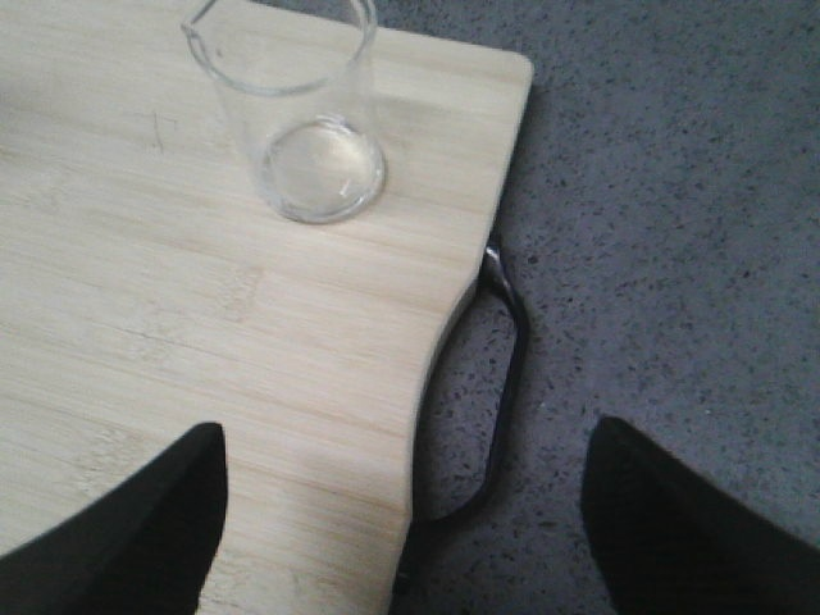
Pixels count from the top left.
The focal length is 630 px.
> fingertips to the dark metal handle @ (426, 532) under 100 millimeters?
Yes
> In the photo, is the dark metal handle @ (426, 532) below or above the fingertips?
Below
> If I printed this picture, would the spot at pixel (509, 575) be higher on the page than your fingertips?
No
